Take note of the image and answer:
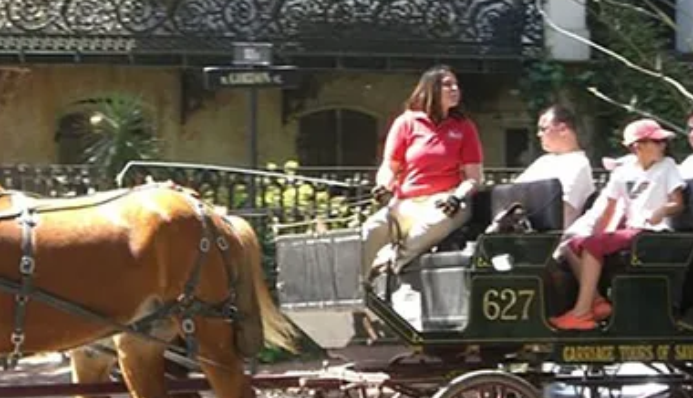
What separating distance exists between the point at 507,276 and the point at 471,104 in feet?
44.4

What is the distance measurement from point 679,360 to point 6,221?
12.0ft

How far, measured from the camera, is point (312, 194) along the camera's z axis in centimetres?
1897

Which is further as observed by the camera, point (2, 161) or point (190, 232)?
point (2, 161)

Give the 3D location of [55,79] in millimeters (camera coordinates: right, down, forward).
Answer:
(-3098, -1272, 22594)

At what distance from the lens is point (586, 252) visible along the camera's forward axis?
11043 millimetres

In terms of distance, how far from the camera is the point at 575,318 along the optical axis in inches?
437

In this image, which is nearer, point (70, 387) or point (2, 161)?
point (70, 387)

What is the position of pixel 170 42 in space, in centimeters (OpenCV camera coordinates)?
(-182, -161, 2195)

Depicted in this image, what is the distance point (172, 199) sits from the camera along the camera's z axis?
11.1 metres

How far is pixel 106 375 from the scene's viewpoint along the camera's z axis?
451 inches

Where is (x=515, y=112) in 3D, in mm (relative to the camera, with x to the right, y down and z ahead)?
(1912, -982, 24163)

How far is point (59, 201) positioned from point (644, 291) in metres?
3.10

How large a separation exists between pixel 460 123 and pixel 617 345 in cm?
144

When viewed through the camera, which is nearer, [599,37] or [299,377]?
[299,377]

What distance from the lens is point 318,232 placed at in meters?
11.6

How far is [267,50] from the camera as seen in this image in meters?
18.1

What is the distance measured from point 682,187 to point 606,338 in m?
0.93

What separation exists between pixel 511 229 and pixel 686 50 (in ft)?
44.9

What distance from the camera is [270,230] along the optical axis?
1917 centimetres

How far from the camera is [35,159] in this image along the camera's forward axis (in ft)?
74.3
